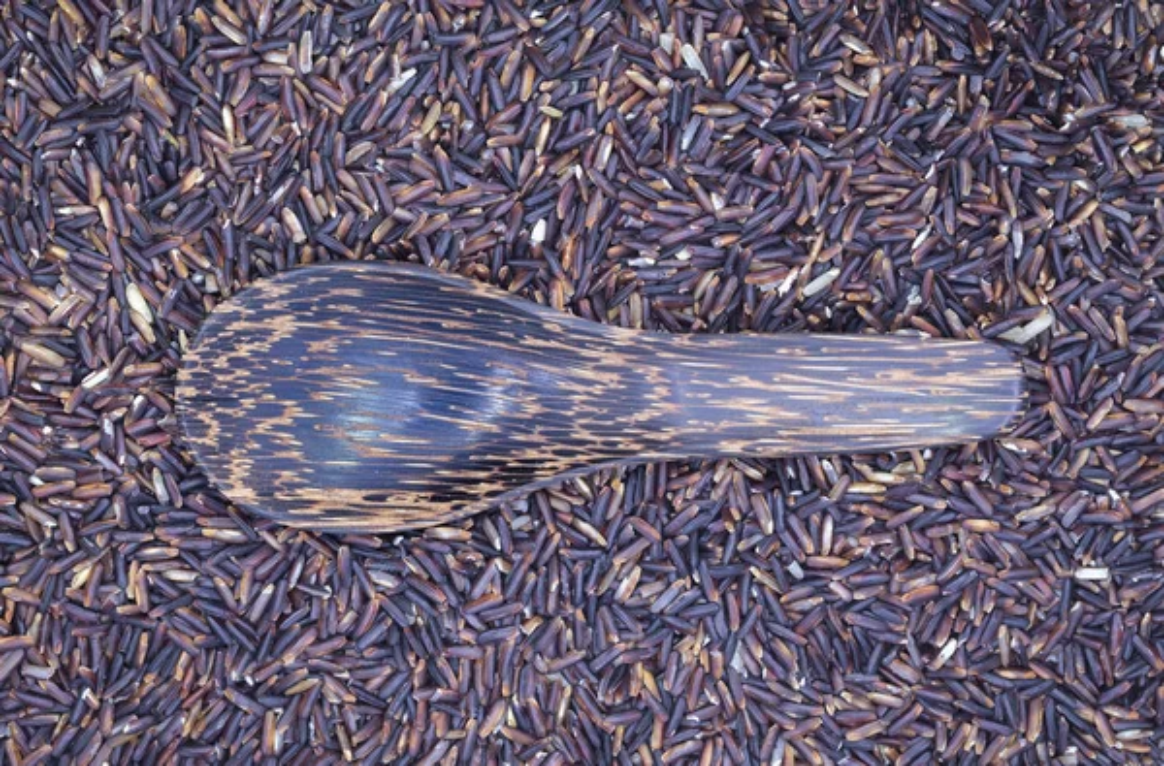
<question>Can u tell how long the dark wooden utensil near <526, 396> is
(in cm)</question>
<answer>Maybe 14.5 cm.</answer>
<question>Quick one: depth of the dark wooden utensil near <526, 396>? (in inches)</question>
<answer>The dark wooden utensil near <526, 396> sits about 10.7 in away.</answer>
